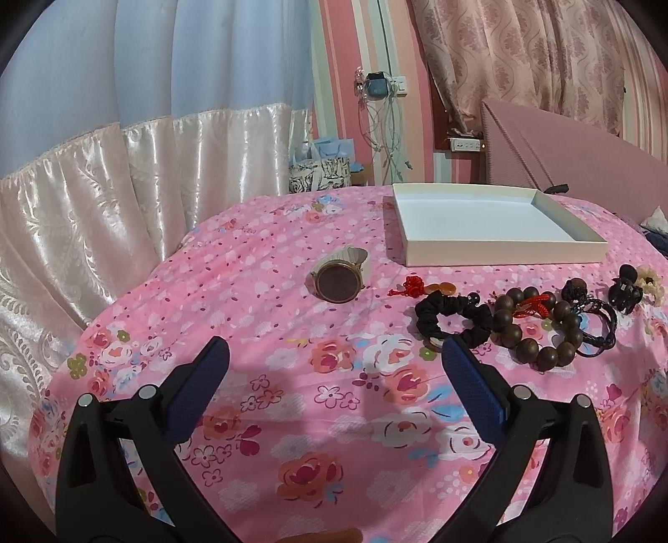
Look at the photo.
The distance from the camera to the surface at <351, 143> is 43.3 inches.
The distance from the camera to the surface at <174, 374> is 2.9 inches.
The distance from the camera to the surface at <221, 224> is 18.3 inches.
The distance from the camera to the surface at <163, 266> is 13.5 inches.
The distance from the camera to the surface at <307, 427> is 5.5 inches.
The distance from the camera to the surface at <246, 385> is 6.8 inches.
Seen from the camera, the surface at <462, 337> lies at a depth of 6.9 inches.
